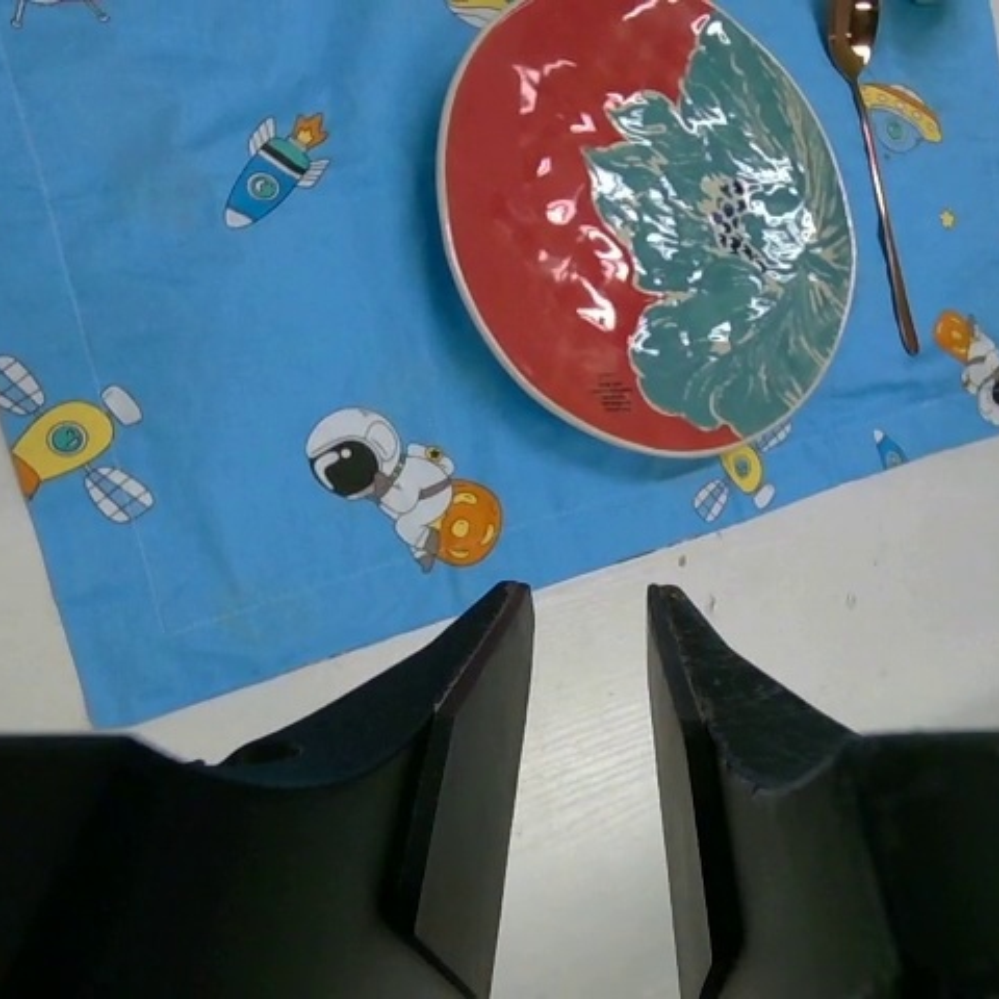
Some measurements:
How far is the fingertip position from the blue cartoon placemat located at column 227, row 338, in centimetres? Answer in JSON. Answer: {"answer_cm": 22.0}
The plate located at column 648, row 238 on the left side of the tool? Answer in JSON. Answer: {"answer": false}
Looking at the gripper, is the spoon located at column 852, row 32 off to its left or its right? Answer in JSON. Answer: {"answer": "right"}
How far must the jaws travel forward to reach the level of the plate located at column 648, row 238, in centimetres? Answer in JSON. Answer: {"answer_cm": 25.2}
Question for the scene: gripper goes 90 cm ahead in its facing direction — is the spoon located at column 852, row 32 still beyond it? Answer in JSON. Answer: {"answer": false}
